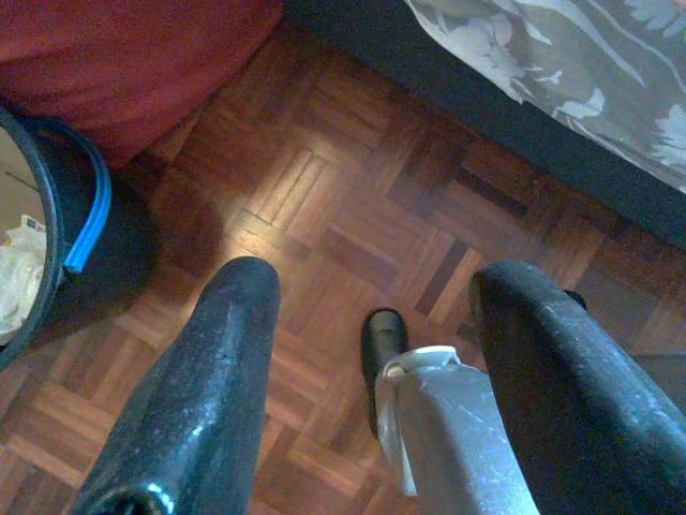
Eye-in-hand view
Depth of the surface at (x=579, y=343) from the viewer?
6.6 cm
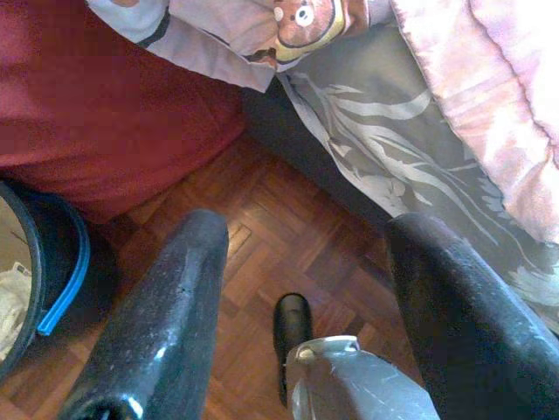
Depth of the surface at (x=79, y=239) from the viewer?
46.1 cm
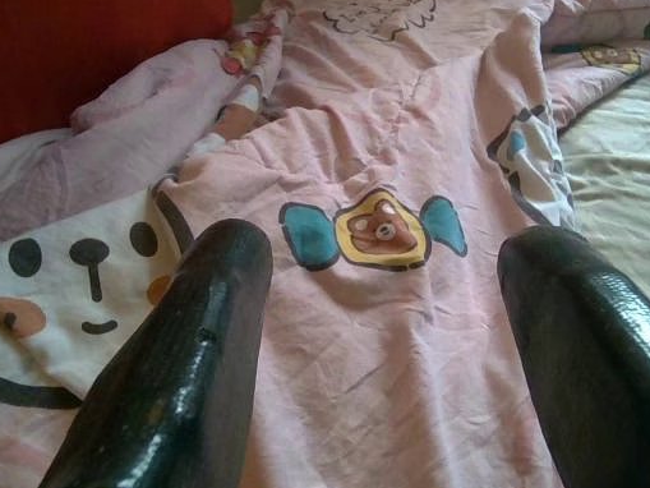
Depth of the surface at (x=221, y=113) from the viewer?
49.3 cm
